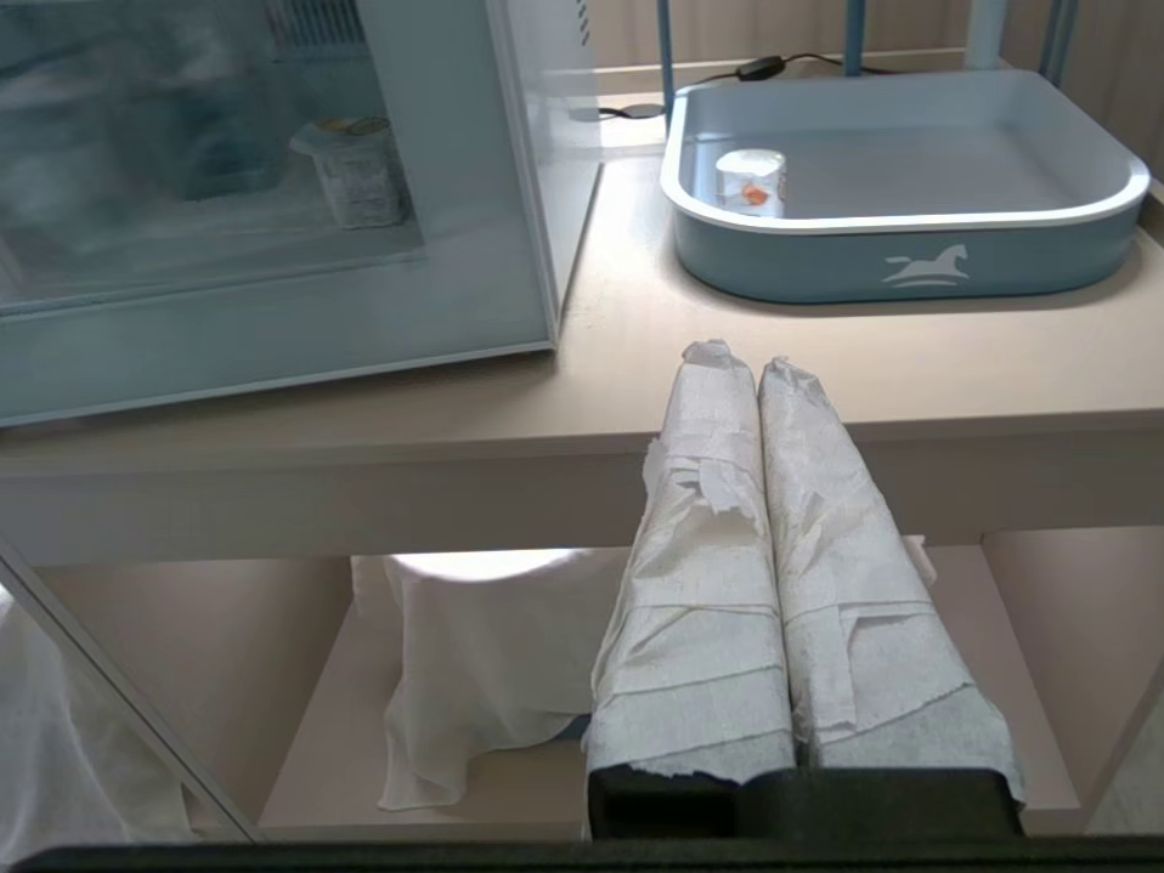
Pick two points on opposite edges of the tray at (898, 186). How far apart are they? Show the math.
Real span: about 32.9 cm
Edge pixels: (667, 197), (1150, 176)
Apparent span = sqrt((1150 - 667)^2 + (197 - 176)^2) = 483 px
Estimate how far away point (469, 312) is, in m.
0.477
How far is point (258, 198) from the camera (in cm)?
43.9
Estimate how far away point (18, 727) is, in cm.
77.9
